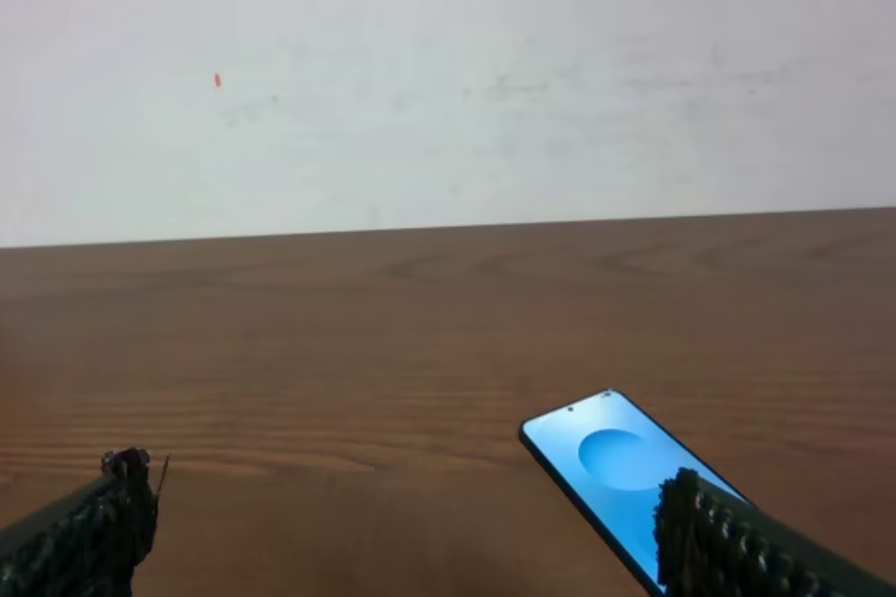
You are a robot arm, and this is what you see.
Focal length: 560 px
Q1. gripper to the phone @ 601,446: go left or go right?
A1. Right!

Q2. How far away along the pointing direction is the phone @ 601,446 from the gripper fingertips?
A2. The phone @ 601,446 is 17.7 centimeters ahead.

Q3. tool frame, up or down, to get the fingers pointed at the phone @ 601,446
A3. Move the gripper down.

